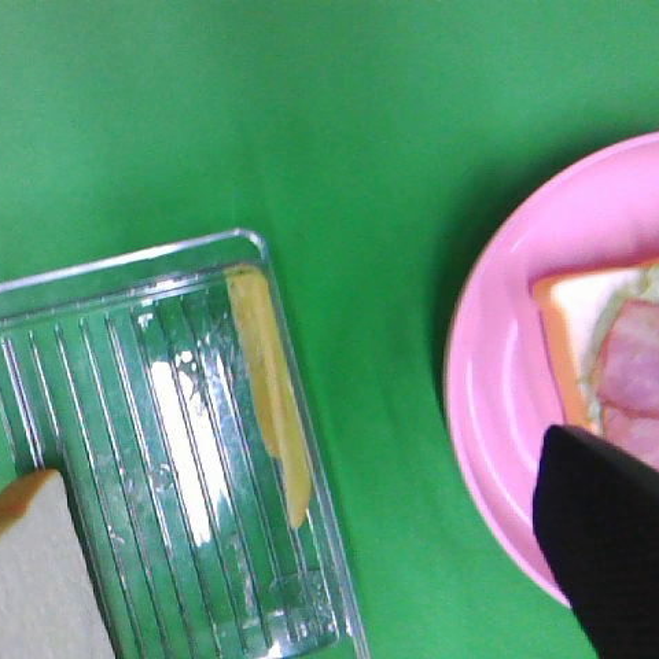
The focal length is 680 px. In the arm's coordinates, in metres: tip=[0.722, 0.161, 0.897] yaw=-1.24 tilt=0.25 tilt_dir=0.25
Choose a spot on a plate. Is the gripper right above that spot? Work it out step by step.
Plate: at (623, 206)
Going straight down, the gripper lands at: (245, 328)
Gap right in the image ≈ 0.157 m
Gap up in the image ≈ 0.054 m
Image right, in the arm's axes = (cos(yaw), sin(yaw)) = (cos(-1.24), sin(-1.24)) = (0.325, -0.946)
Image up, in the arm's axes = (-sin(yaw), cos(yaw)) = (0.946, 0.325)
Move = gap right * image right + gap up * image up = 0.157 * (0.325, -0.946) + 0.054 * (0.946, 0.325) = (0.102, -0.131) m
Goal = tip + move = (0.722, 0.161) + (0.102, -0.131) = (0.824, 0.030) m
Length of the move = sqrt(0.102^2 + (-0.131)^2) = 0.166 m
Lined up (within 0.02 m)? 0.166 >= 0.02, so no
